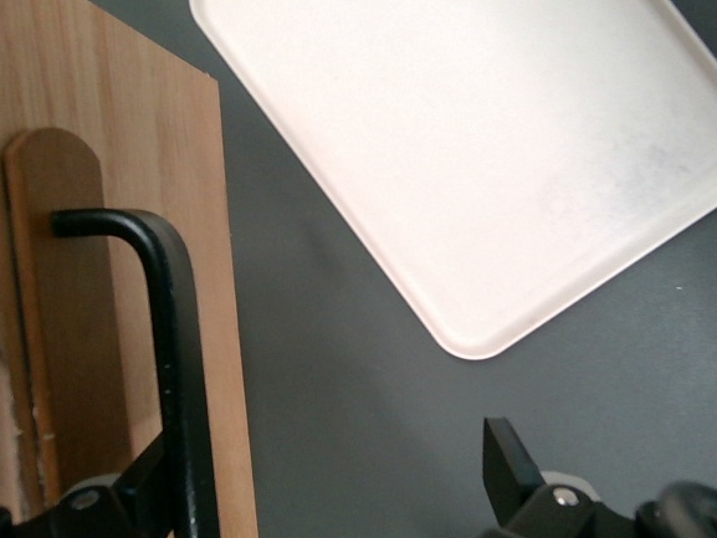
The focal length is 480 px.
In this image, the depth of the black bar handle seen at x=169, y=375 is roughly 0.116 metres.
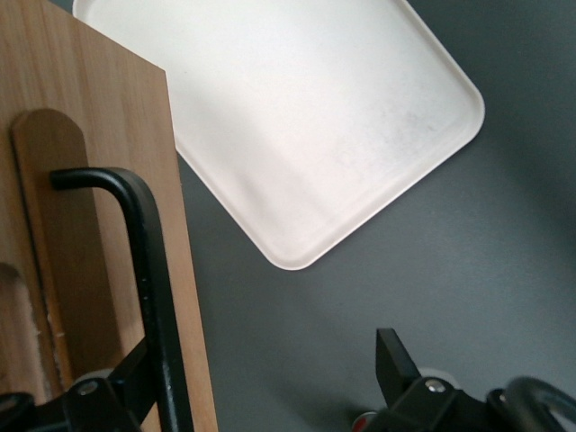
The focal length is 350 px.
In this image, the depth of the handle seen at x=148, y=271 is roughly 0.117 metres.
